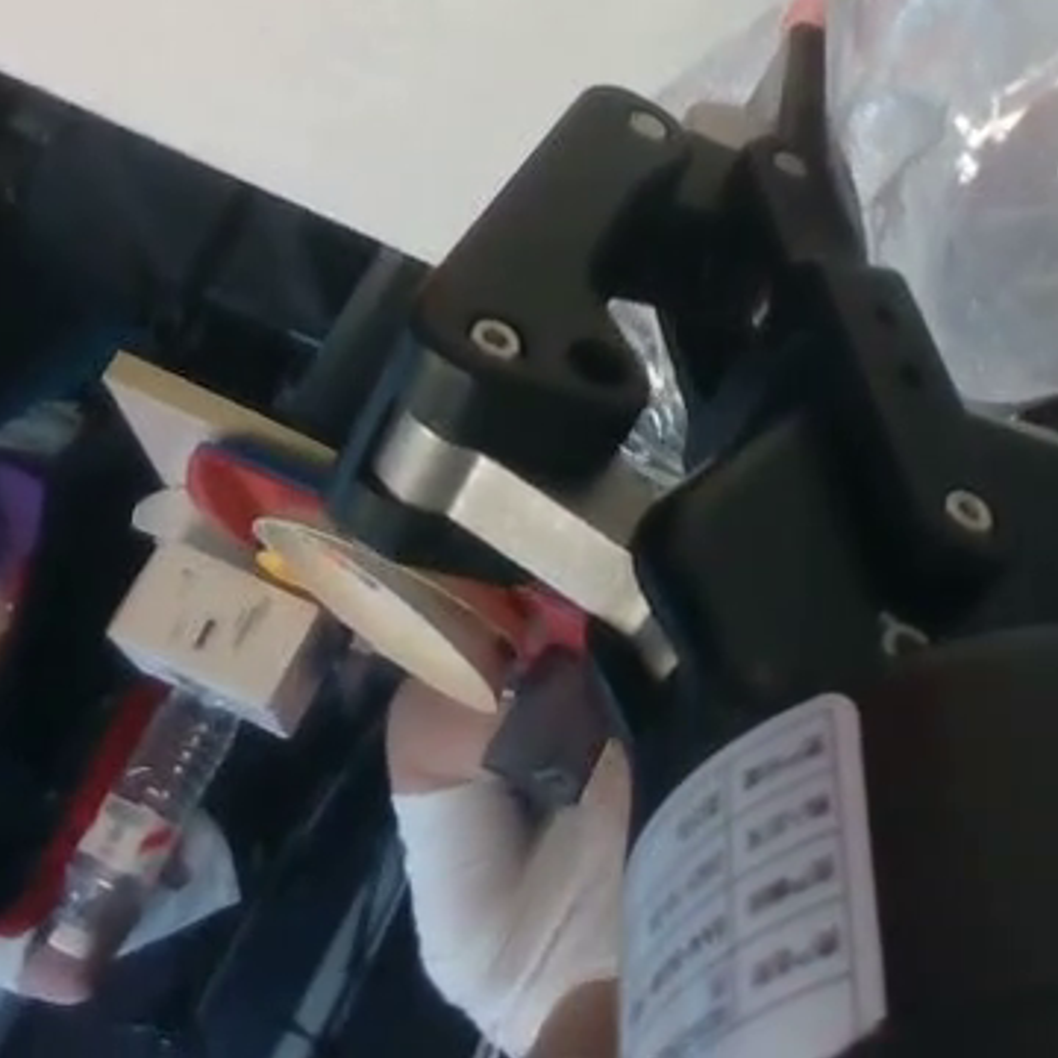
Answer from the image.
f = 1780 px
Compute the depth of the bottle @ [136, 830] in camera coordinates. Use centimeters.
143.8
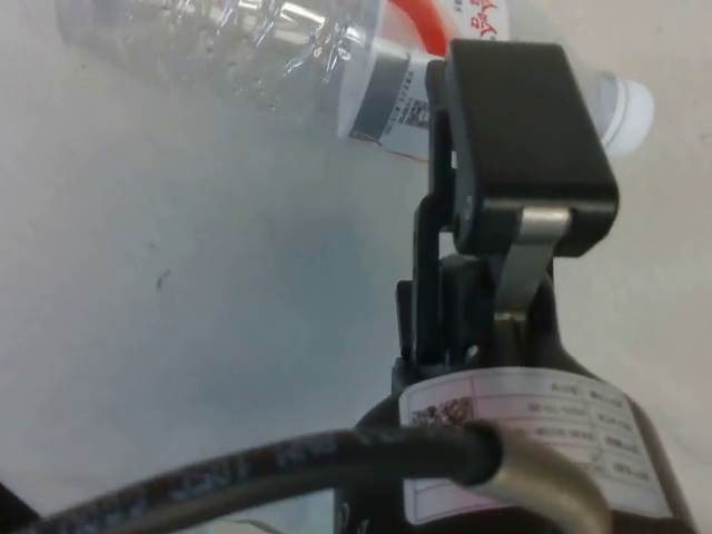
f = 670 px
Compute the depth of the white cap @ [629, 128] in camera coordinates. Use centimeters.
27.3
